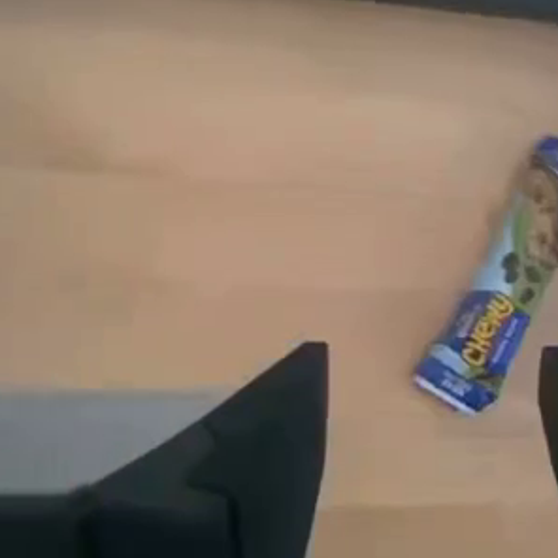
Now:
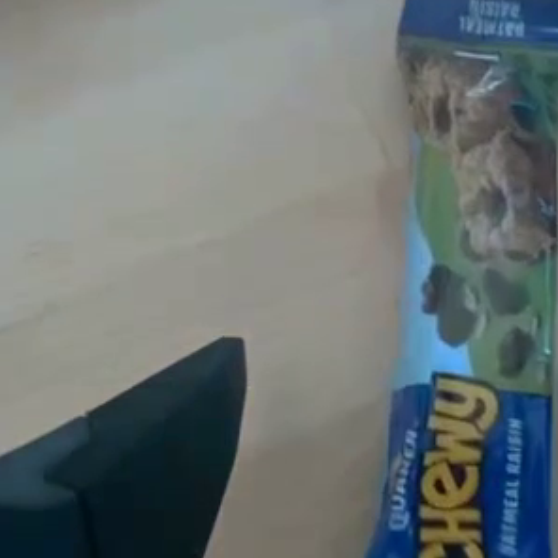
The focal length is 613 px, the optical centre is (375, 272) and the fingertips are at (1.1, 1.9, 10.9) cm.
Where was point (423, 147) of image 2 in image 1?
[524, 202]
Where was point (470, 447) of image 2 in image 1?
[497, 321]
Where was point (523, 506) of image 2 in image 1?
[506, 348]
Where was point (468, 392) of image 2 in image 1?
[505, 301]
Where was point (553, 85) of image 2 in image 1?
out of view
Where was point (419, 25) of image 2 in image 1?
[543, 149]
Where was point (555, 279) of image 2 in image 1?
[552, 277]
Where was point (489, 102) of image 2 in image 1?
out of view
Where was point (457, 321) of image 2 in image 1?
[511, 275]
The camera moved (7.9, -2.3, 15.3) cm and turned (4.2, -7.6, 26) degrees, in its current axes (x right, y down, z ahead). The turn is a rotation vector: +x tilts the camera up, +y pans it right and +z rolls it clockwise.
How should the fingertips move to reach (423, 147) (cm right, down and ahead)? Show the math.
In image 1: (524, 202)
Lens distortion: small
With the camera's turn undone = (524, 202) rotated by (-4.2, 7.6, -26) degrees = (571, 166)
Disparity in x = 571 − 423 = 148 px
Pixels from centre = 571 − 375 = 196 px
Depth = (focal length × move right − pixels from centre × move ahead) / disparity = (613 × 7.9 − 196 × 15.3) / 148 = (4842.7 − 2998.8) / 148 = 1843.9 / 148 = 12.5 cm
Right of the camera = (x − centre x) × depth / focal length = (423 − 375) × 12.5 / 613 = 1.0 cm
Down from the camera = (y − centre y) × depth / focal length = (147 − 272) × 12.5 / 613 = -2.5 cm
From the fingertips = (right, down, depth) − fingertips = (1.0, -2.5, 12.5) − (1.1, 1.9, 10.9) = (-0.1, -4.4, 1.6) cm
Between the fingers? no
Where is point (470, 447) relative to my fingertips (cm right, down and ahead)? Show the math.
In image 1: (497, 321)
Lens distortion: small
With the camera's turn undone = (497, 321) rotated by (-4.2, 7.6, -26) degrees = (602, 288)
Disparity in y = 288 − 447 = -159 px
Pixels from centre = 288 − 272 = 16 px
Depth = (focal length × move down − pixels from centre × move ahead) / disparity = (613 × (-2.3) − 16 × 15.3) / (-159) = (-1409.9 − 244.8) / (-159) = -1654.7 / (-159) = 10.4 cm
Right of the camera = (x − centre x) × depth / focal length = (470 − 375) × 10.4 / 613 = 1.6 cm
Down from the camera = (y − centre y) × depth / focal length = (447 − 272) × 10.4 / 613 = 3.0 cm
From the fingertips = (right, down, depth) − fingertips = (1.6, 3.0, 10.4) − (1.1, 1.9, 10.9) = (0.5, 1.1, -0.5) cm
Between the fingers? yes
